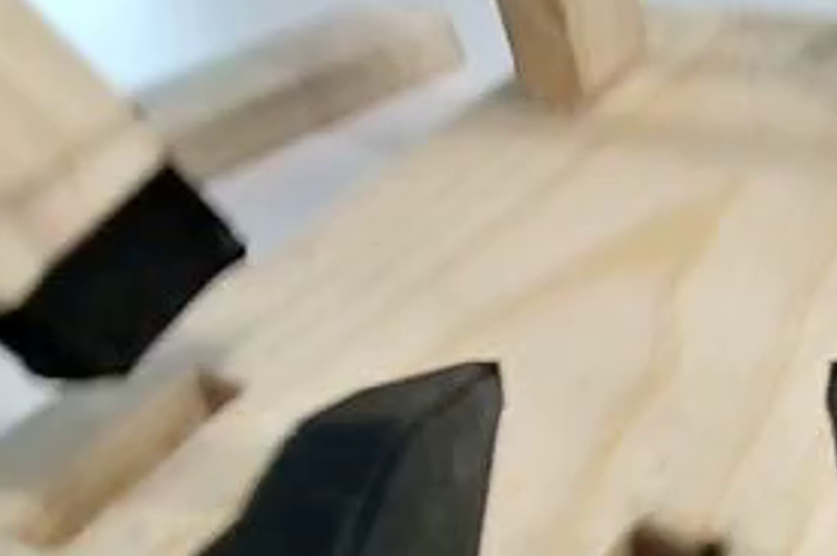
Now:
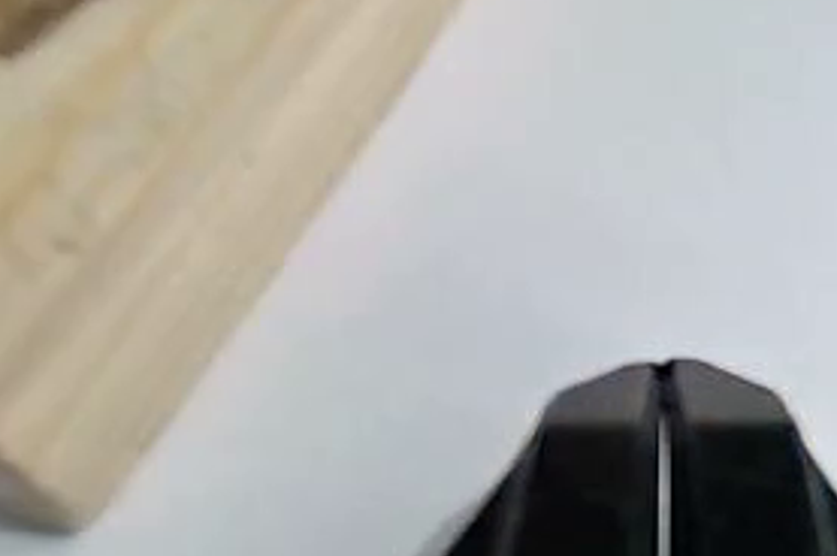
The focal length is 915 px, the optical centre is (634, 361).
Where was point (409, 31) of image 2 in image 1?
out of view
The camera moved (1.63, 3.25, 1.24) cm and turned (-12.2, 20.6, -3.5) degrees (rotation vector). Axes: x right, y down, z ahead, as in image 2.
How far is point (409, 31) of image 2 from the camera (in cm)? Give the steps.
In image 1: out of view, so can't triangulate
Estimated depth ≈ 13.2 cm
